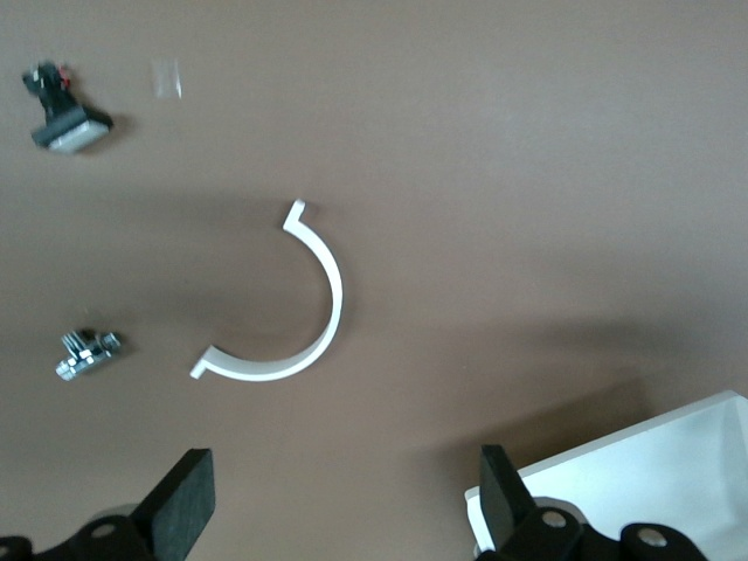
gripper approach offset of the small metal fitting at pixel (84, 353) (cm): 25
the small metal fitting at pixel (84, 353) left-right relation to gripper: left
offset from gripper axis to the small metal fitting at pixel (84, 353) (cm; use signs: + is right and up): [-26, -2]
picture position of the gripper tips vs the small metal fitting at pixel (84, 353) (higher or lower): lower
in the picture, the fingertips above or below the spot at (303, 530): above
